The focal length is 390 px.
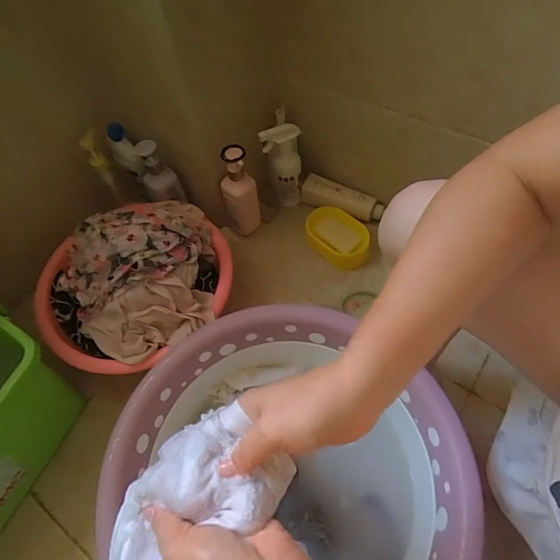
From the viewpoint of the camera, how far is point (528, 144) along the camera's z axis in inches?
10.67

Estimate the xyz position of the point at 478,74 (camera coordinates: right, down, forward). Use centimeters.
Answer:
(30.7, -31.9, 60.6)

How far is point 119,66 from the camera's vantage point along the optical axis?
2.479 feet

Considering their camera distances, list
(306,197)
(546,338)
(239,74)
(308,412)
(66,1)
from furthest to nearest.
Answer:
1. (306,197)
2. (239,74)
3. (66,1)
4. (546,338)
5. (308,412)

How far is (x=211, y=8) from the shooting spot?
646 mm

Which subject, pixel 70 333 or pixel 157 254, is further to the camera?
pixel 70 333

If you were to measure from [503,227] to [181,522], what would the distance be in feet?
0.986

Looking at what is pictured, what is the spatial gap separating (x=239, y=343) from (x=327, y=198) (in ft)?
1.569

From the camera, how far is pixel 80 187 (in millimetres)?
858

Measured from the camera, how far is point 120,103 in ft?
2.719

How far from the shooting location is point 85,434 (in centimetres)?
78.5

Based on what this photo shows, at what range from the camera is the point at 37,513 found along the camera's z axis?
703mm

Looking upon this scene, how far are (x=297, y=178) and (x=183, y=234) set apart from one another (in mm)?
373

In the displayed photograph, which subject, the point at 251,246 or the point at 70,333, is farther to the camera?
the point at 251,246

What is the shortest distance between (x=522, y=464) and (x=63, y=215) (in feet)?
3.186

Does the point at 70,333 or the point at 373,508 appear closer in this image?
the point at 373,508

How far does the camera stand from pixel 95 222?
0.717 metres

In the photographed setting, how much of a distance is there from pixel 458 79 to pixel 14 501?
105.2cm

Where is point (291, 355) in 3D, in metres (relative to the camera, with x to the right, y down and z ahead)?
(0.021, 0.138, 0.716)

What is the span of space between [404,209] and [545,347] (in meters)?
0.191

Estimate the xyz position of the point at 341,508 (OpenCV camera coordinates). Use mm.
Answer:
(94, 349, 597)

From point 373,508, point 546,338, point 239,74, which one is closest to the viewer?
point 546,338

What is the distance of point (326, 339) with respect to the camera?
661mm
